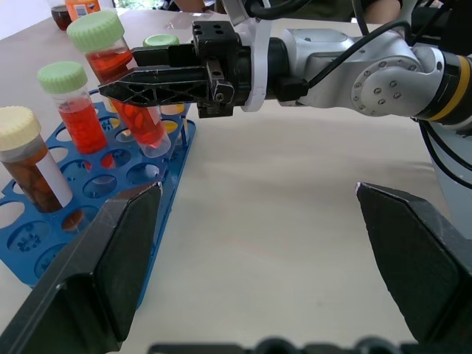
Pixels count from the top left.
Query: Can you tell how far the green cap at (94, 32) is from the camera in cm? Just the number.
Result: 17.7
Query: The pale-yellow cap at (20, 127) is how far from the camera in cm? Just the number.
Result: 18.0
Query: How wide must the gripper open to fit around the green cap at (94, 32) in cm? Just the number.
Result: 3.3
